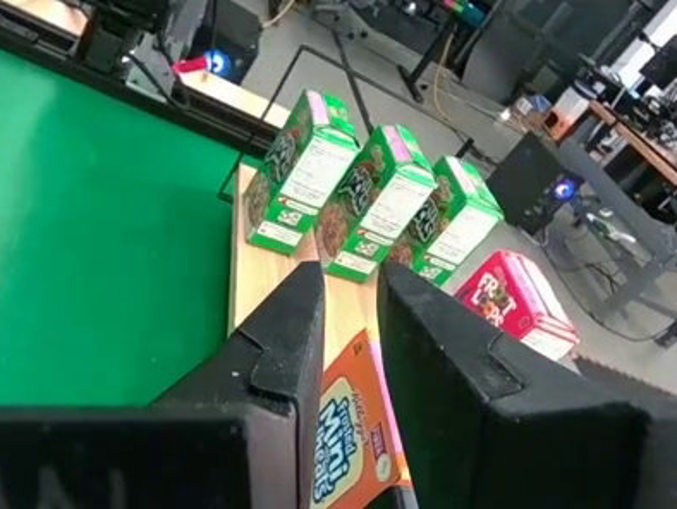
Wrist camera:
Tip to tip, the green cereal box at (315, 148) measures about 0.133 metres.
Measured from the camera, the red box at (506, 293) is 0.388 metres away.
